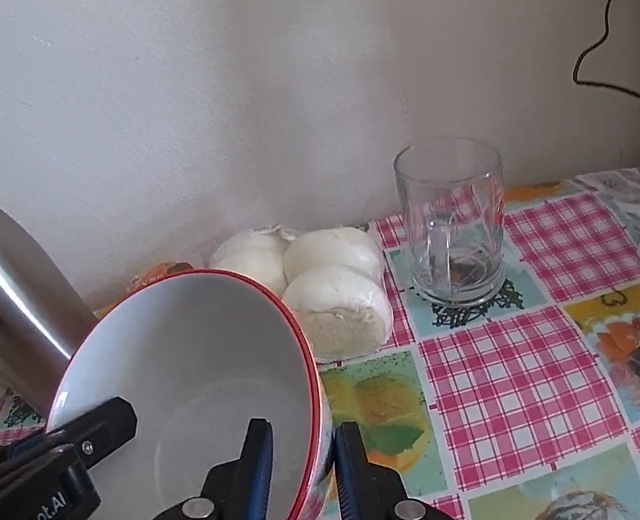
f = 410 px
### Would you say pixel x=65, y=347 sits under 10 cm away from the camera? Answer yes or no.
No

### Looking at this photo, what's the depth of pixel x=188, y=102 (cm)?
38.9 cm

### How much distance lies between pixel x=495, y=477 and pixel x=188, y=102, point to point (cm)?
42.4 cm

